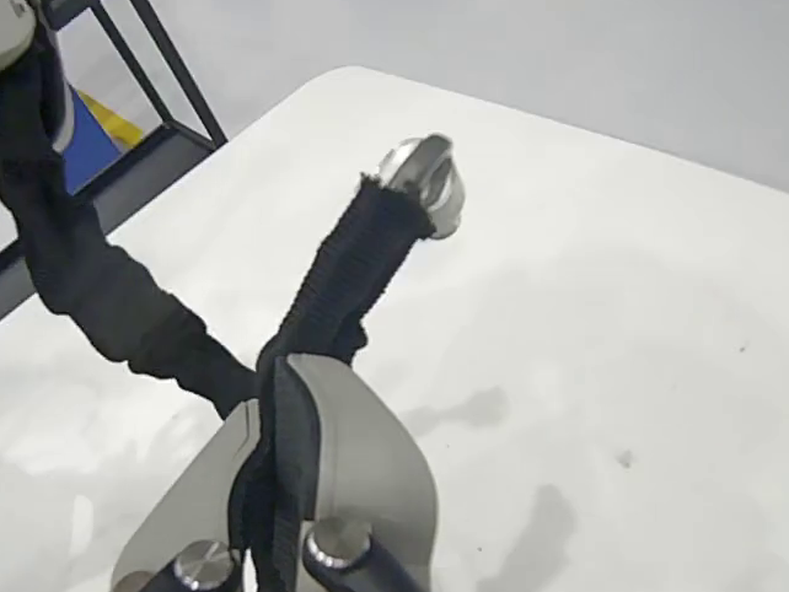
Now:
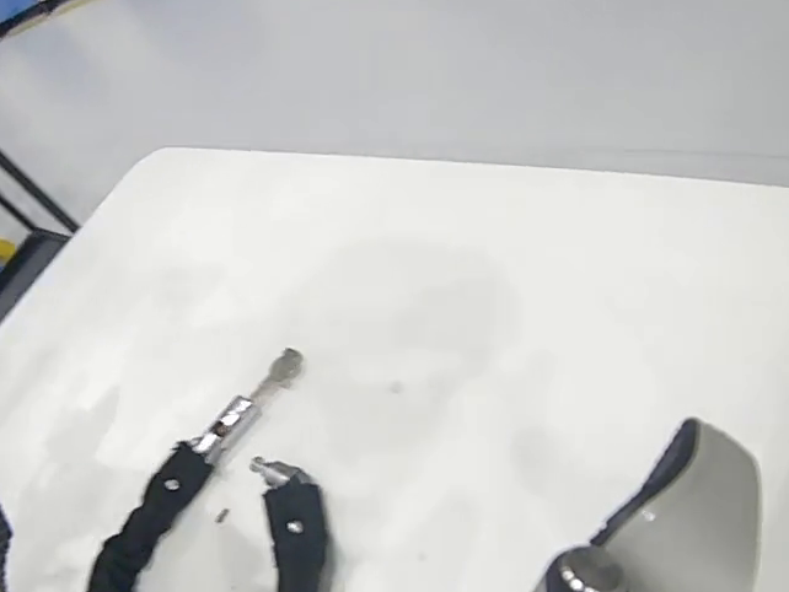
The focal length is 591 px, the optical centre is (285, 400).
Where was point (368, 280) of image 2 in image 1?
[607, 299]
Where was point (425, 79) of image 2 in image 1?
[624, 56]
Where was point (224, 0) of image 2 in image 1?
out of view
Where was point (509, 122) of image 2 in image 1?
[709, 129]
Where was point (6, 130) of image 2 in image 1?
[157, 6]
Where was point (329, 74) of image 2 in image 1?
[516, 24]
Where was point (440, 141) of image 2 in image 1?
[623, 131]
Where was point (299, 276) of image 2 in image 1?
[512, 266]
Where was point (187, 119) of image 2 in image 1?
[347, 37]
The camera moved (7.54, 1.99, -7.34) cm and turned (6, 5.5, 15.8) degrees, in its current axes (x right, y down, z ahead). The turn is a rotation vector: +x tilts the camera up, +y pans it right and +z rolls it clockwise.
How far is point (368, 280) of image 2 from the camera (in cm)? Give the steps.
In image 1: (607, 299)
Lens distortion: too large to triangulate
Depth by eye ≈ 42.5 cm
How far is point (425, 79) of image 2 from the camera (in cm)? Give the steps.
In image 1: (624, 56)
Lens distortion: too large to triangulate
Depth by eye ≈ 179.3 cm
